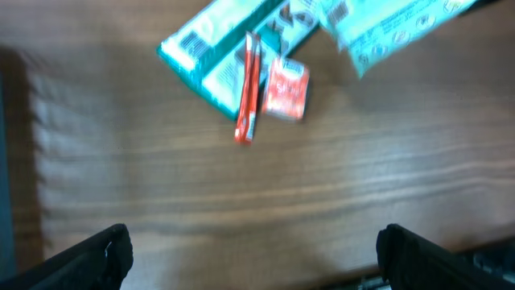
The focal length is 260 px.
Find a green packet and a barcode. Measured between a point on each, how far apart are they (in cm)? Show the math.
Green packet: at (374, 26), depth ≈ 23.1 cm
Barcode: at (194, 44), depth ≈ 34.7 cm
Gap in the image plane ≈ 19.1 cm
Depth gap = 34.7 - 23.1 = 11.6 cm
Distance = √(gap in the image plane² + depth gap²) = √(19.1² + 11.6²) = 22.3 cm
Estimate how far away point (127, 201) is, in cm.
31.8
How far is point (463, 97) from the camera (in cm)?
43.5
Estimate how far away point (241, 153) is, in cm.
35.3
